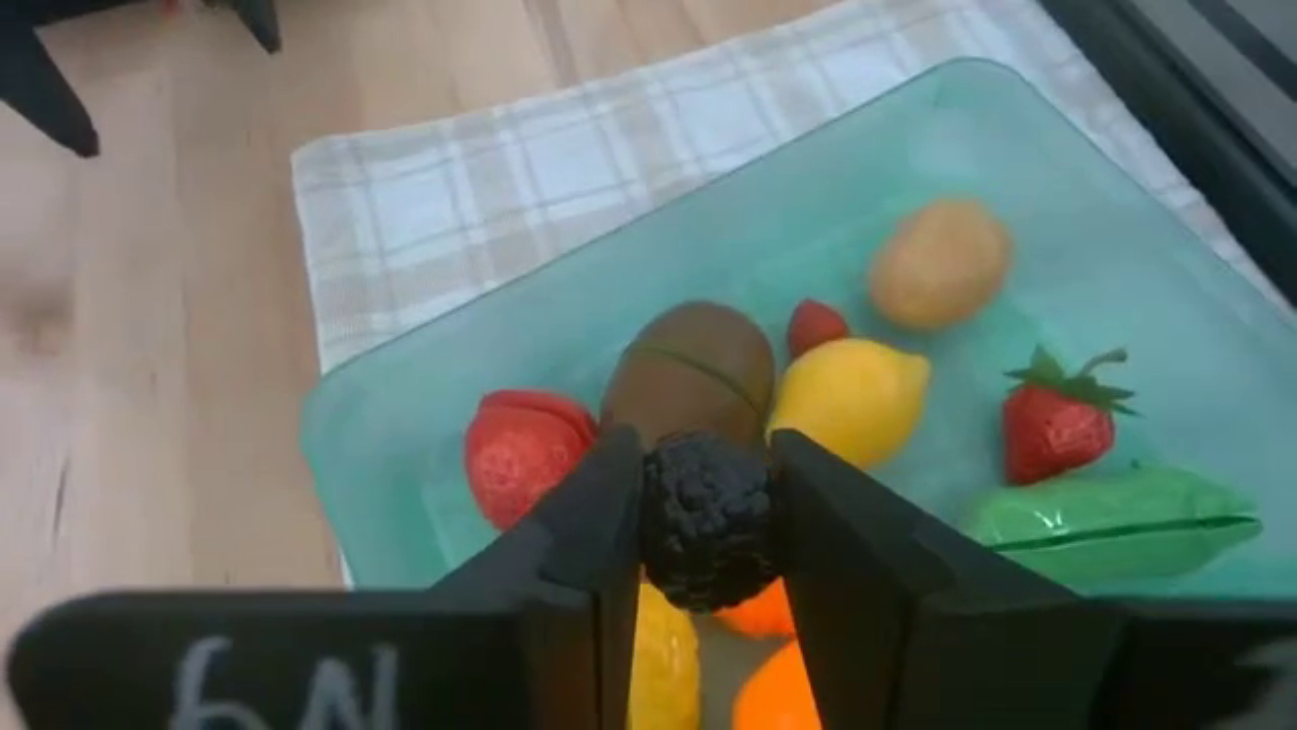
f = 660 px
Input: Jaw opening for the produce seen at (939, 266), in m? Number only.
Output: 0.049
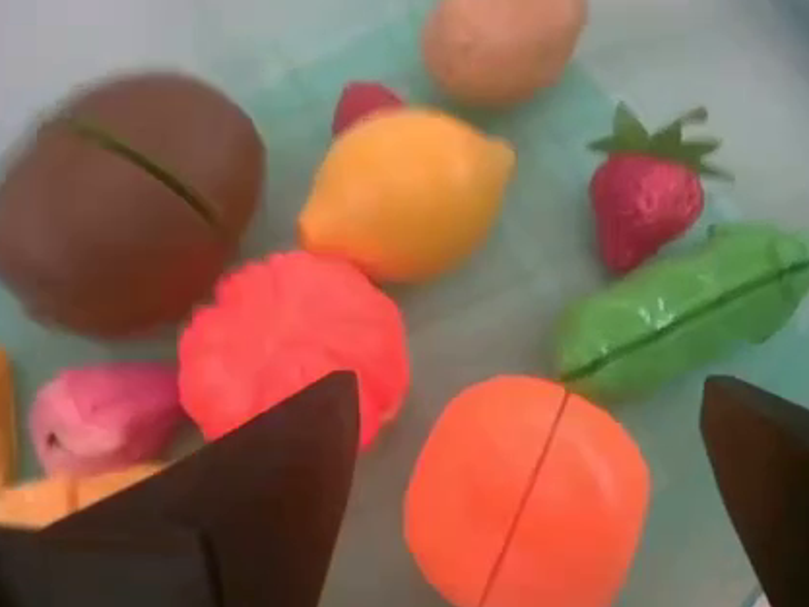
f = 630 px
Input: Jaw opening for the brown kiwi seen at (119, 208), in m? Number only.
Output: 0.051
